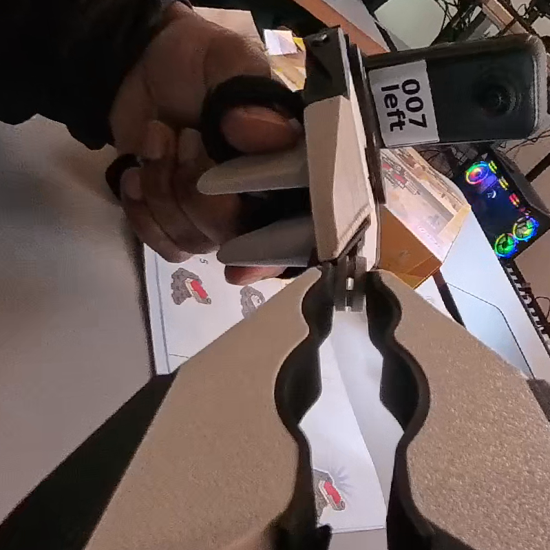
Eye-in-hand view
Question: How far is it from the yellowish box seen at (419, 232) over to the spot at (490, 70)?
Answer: Measured point to point, the yellowish box seen at (419, 232) and the spot at (490, 70) are 0.234 m apart.

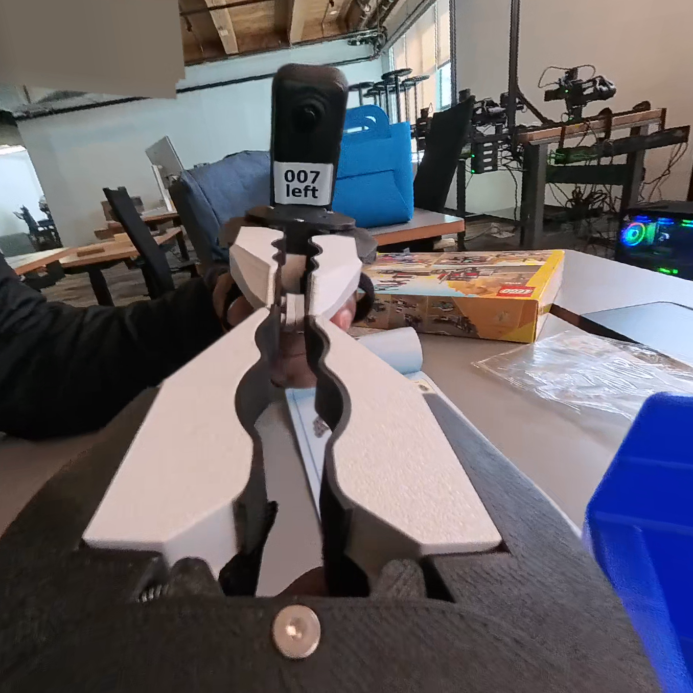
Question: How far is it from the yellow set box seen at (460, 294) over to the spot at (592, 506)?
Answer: Measured point to point, the yellow set box seen at (460, 294) and the spot at (592, 506) are 0.298 m apart.

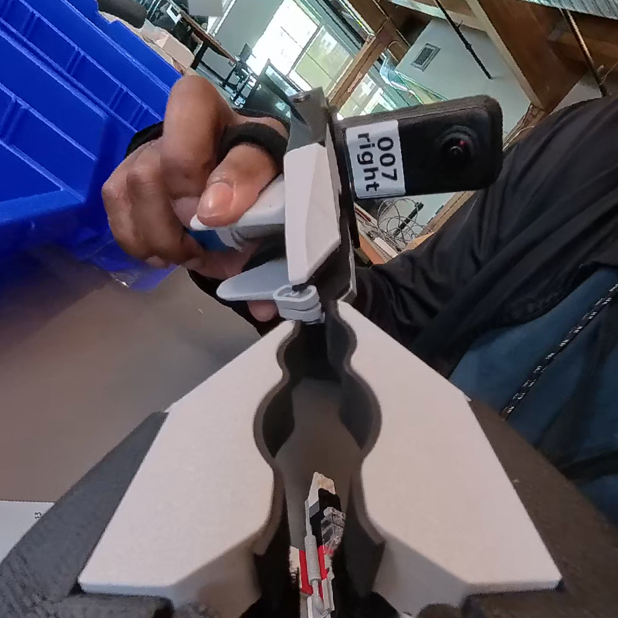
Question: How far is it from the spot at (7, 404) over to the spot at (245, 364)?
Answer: Measured point to point, the spot at (7, 404) and the spot at (245, 364) are 0.170 m apart.

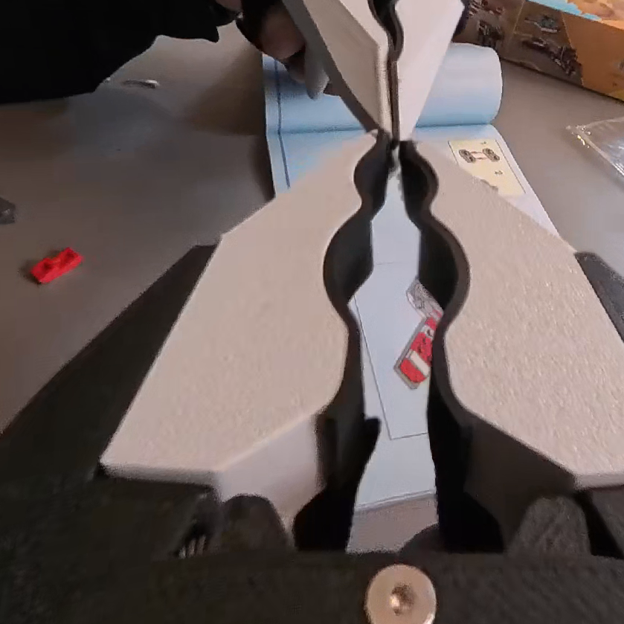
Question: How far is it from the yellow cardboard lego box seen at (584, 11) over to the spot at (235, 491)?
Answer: Measured point to point, the yellow cardboard lego box seen at (584, 11) and the spot at (235, 491) are 0.377 m apart.

